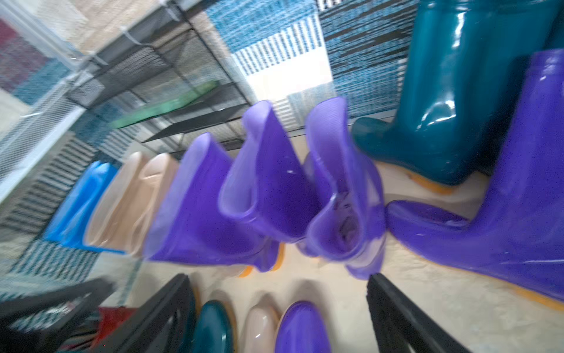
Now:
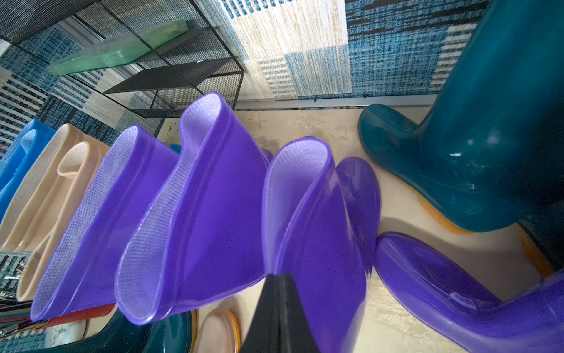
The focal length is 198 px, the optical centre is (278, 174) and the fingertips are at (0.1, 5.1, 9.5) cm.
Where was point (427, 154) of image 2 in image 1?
[404, 134]
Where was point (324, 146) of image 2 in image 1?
[338, 108]
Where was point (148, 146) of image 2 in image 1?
[214, 149]
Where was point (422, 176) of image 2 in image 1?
[405, 153]
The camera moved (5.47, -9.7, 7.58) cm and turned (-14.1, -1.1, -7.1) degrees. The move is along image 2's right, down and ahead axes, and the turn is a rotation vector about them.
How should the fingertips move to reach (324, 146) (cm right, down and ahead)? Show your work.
Match in image 1: (338, 108)
Lens distortion: small
Corrected for the turn = (338, 108) rotated by (14.1, 1.1, 7.1) degrees = (362, 57)
Shift in y = 57 - 146 = -89 px
Pixels from centre = 57 - 174 = -117 px
Depth = (focal length × move down - pixels from centre × move ahead) / shift = (198 × (-9.7) - (-117) × 7.58) / (-89) = (-1920.6 - (-886.86)) / (-89) = -1033.74 / (-89) = 11.6 cm
Right of the camera = (x - centre x) × depth / focal length = (324 - 278) × 11.6 / 198 = 2.7 cm
Down from the camera = (y - centre y) × depth / focal length = (146 - 174) × 11.6 / 198 = -1.6 cm
From the fingertips = (right, down, depth) - fingertips = (2.7, -1.6, 11.6) - (0.1, 5.1, 9.5) = (2.6, -6.7, 2.1) cm
Is that point where the fingertips would close? no
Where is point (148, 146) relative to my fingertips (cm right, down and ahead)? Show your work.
Match in image 1: (214, 149)
Lens distortion: small
Corrected for the turn = (214, 149) rotated by (14.1, 1.1, 7.1) degrees = (221, 89)
Shift in x = 221 - 148 = 73 px
Pixels from centre = 221 - 278 = -57 px
Depth = (focal length × move right - pixels from centre × move ahead) / shift = (198 × 5.47 - (-57) × 7.58) / 73 = (1083.06 - (-432.06)) / 73 = 1515.12 / 73 = 20.8 cm
Right of the camera ≈ -13.7 cm
Down from the camera ≈ -2.7 cm
From the fingertips = (right, down, depth) - fingertips = (-13.7, -2.7, 20.8) - (0.1, 5.1, 9.5) = (-13.8, -7.8, 11.3) cm
Is that point where the fingertips would close? no
